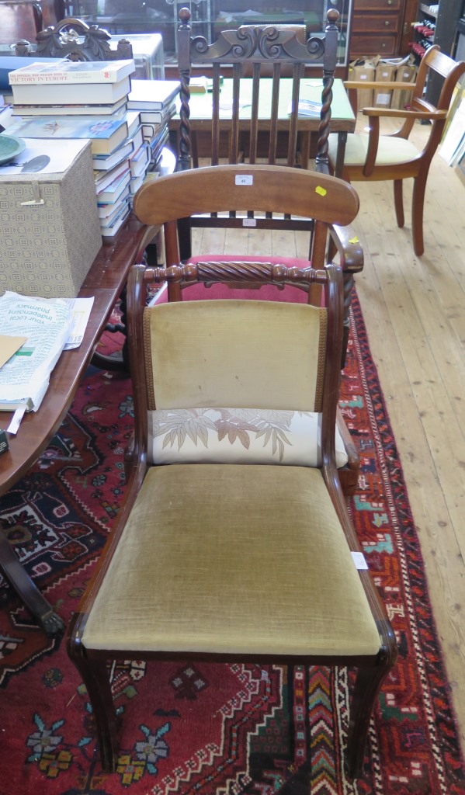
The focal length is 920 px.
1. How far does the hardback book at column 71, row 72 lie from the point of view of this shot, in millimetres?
1949 mm
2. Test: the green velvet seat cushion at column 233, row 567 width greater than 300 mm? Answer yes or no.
yes
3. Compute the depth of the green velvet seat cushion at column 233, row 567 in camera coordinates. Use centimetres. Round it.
155 cm
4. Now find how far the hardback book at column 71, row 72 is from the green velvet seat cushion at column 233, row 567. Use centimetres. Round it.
111 cm
